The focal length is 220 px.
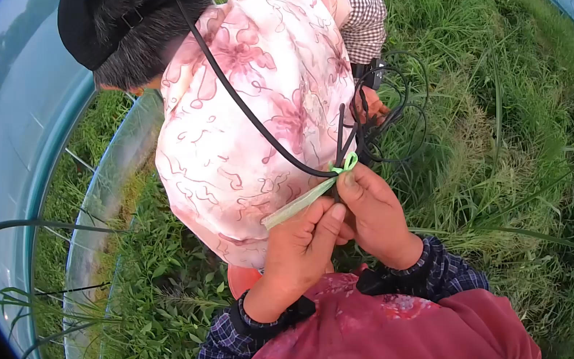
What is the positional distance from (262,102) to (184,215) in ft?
0.548

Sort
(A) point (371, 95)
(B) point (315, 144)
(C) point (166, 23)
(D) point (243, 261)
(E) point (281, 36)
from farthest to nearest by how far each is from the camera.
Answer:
1. (A) point (371, 95)
2. (D) point (243, 261)
3. (B) point (315, 144)
4. (E) point (281, 36)
5. (C) point (166, 23)

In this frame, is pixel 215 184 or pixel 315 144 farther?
pixel 315 144

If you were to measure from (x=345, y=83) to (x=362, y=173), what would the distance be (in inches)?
7.28

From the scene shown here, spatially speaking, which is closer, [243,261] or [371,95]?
[243,261]

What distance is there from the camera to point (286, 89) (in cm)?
22.5

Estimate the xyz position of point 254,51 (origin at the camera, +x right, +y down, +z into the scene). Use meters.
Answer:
(-0.036, -0.131, 0.202)

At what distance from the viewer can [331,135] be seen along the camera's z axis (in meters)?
0.299

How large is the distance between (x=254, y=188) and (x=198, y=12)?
0.202 m

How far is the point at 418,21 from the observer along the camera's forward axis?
149.2 centimetres

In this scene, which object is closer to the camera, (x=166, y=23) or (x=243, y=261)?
(x=166, y=23)

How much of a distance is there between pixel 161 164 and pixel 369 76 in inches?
16.93

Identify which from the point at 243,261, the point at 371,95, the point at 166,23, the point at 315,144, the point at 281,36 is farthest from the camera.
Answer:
the point at 371,95

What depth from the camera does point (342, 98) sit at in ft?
1.042

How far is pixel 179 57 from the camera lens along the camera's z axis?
17.7 cm

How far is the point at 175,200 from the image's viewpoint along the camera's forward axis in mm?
245

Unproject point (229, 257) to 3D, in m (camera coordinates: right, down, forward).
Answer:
(-0.090, 0.123, 0.328)

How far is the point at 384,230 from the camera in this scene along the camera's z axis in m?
0.190

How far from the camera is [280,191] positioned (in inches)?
10.69

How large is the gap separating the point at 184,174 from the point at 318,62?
0.213 m

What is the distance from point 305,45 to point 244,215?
8.75 inches

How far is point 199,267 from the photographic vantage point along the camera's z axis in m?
1.229

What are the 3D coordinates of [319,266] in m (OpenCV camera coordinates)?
(0.029, 0.081, 0.194)
